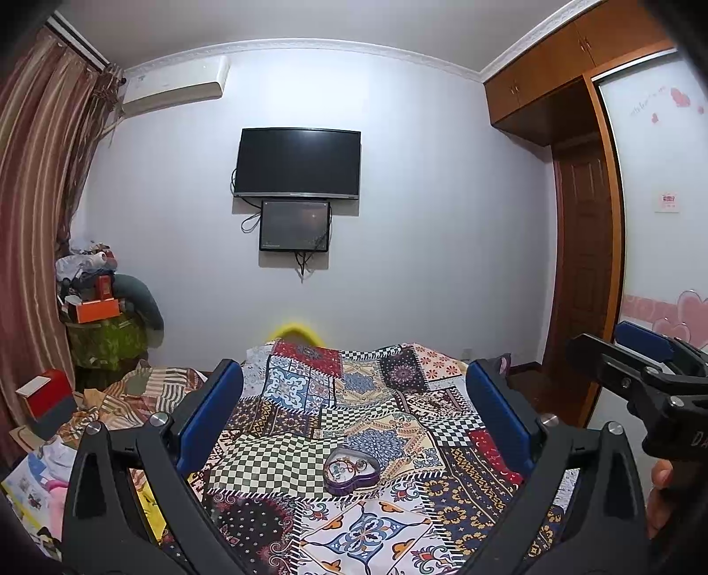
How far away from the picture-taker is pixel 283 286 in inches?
61.34

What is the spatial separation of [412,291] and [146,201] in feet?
6.095

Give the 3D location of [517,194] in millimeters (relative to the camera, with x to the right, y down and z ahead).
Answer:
(1269, -712, 1775)

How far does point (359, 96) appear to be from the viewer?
1488mm

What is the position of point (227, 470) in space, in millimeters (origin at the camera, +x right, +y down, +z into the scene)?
(-232, 337, 369)

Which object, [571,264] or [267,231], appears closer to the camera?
[267,231]

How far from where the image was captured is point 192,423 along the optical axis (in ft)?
0.235

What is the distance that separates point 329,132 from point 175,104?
1162mm

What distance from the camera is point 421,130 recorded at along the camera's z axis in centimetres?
158.8

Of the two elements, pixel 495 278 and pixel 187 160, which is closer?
pixel 187 160

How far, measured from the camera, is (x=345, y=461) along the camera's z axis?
0.415 metres

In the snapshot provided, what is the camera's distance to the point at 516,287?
6.111 feet

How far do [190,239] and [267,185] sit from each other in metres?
0.577

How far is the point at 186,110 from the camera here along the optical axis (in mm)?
1289

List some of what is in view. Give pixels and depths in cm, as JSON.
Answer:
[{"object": "quilt", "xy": [283, 460], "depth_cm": 42.1}]

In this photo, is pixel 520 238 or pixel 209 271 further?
pixel 520 238

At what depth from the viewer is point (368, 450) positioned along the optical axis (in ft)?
1.527

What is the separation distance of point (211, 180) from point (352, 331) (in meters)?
1.282
